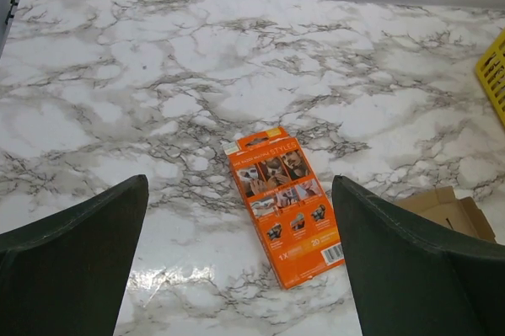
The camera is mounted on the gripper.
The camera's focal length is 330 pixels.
Q: In this picture, how far from the camera is the partly brown cardboard box at x=461, y=216? Use cm.
A: 45.7 centimeters
Q: From the tips of the fingers, how far forward along the approach axis is the orange printed razor box at x=288, y=205? Use cm.
A: 12.4 centimeters
Q: Sideways move to line up with the partly brown cardboard box at x=461, y=216, please. Use cm.
A: 29.9 centimeters to the right
Q: which way to nudge the arm for the orange printed razor box at x=288, y=205, left or right
A: Right
